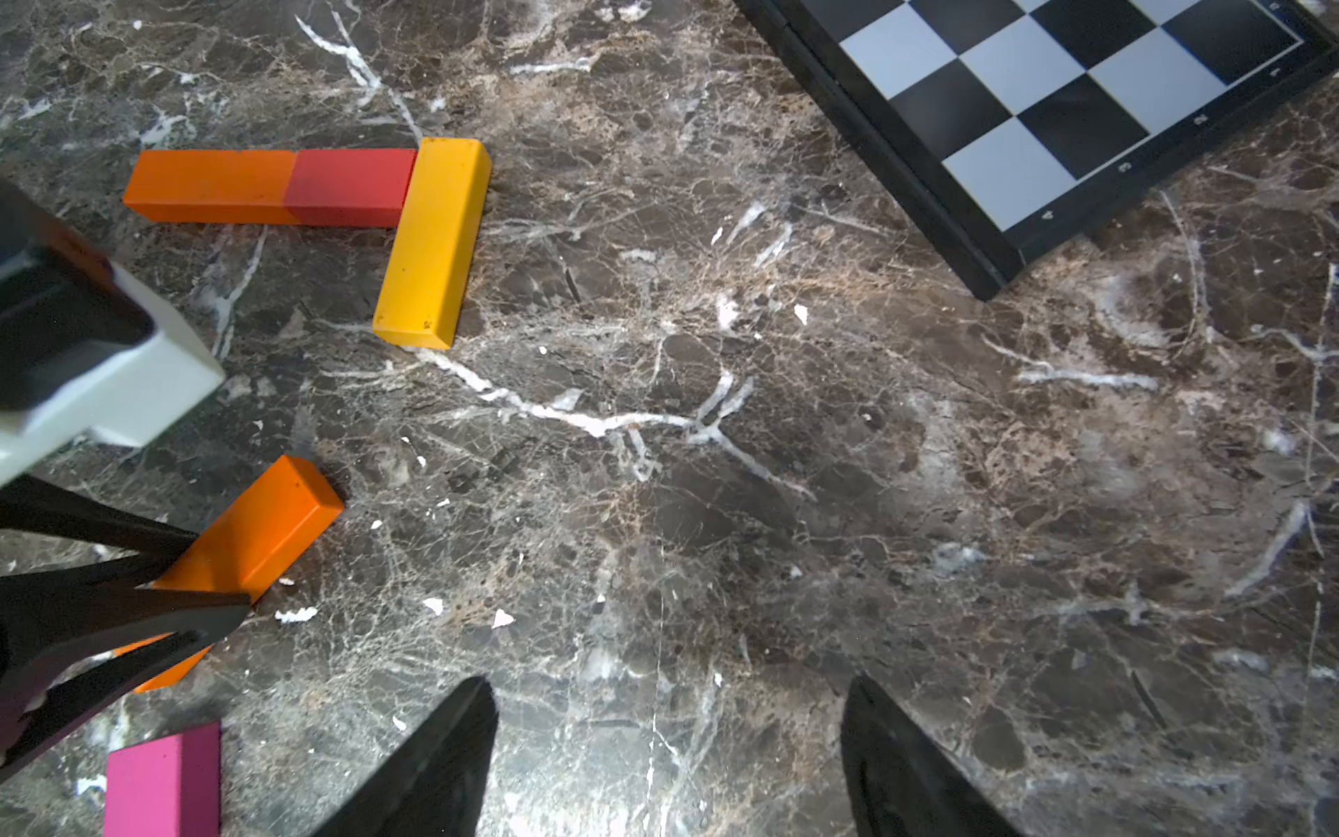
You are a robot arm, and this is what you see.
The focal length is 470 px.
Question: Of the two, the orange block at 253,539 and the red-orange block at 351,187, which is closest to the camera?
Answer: orange block

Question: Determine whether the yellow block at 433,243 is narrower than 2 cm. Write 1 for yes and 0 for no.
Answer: 0

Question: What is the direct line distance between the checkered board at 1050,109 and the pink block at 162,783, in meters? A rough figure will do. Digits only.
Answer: 0.39

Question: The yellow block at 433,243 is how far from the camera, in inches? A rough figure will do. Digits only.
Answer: 8

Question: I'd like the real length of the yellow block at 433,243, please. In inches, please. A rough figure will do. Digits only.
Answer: 4

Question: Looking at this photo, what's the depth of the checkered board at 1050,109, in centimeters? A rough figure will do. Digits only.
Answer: 17

